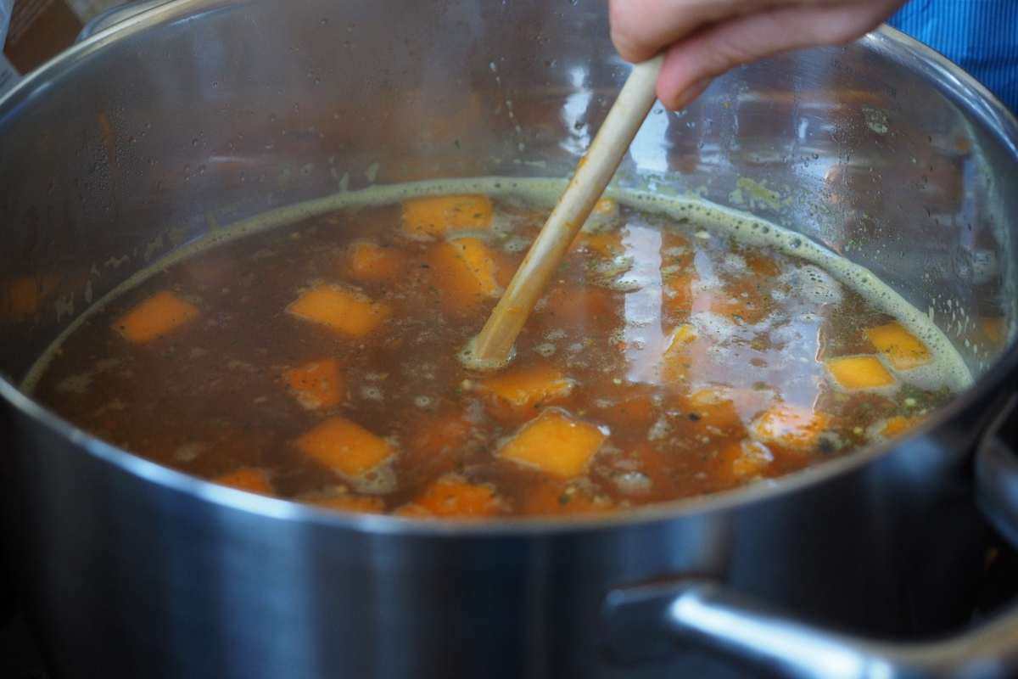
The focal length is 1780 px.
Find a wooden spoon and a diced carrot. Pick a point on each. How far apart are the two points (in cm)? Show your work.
Wooden spoon: at (564, 221), depth ≈ 54.9 cm
Diced carrot: at (555, 444), depth ≈ 54.6 cm
Gap across the image ≈ 6.9 cm
Depth gap = 54.9 - 54.6 = 0.3 cm
Straight-line distance = √(gap across the image² + depth gap²) = √(6.9² + 0.3²) = 6.9 cm
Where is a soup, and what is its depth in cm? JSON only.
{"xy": [533, 429], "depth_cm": 55.3}
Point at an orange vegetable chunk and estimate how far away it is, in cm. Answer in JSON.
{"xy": [454, 500], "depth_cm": 52.6}
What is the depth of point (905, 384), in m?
0.594
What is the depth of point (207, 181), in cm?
65.8
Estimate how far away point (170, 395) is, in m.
0.576
